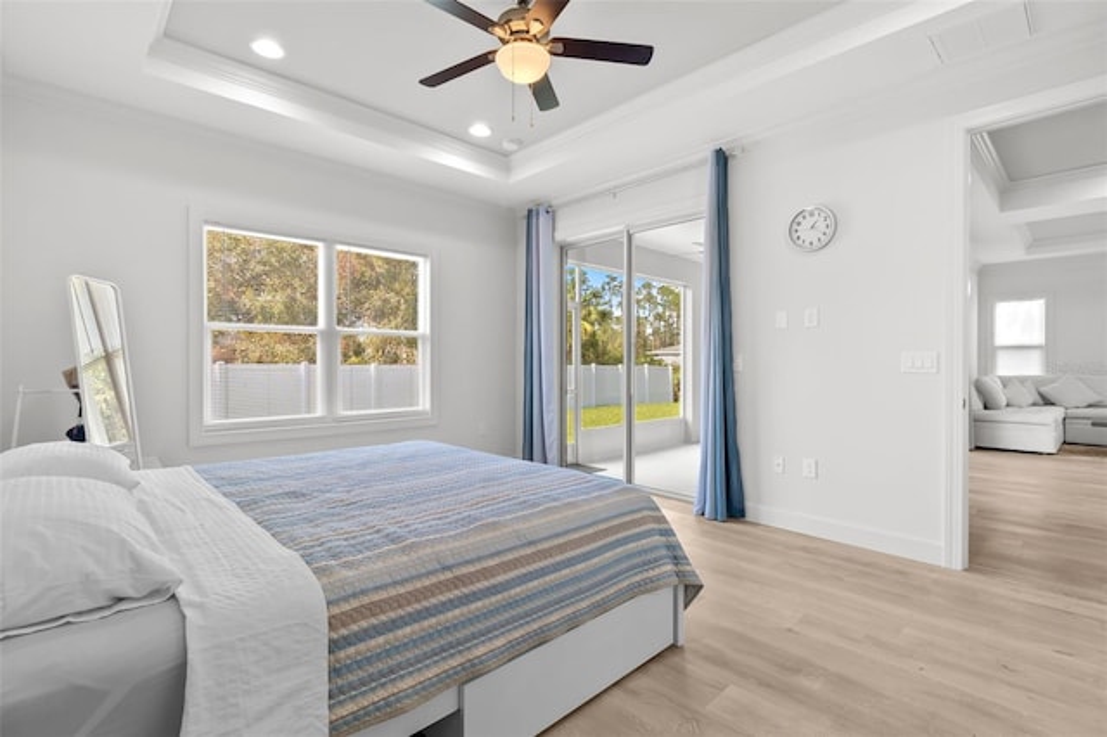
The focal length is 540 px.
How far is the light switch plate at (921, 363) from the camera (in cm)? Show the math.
Opposite edges: (900, 362), (938, 362)
True span ~ 21.5 cm
Apparent span = 938 - 900 = 38 px
Distance from the camera = focal length * true span / apparent span = 540 * 21.5 / 38 = 305.5 cm
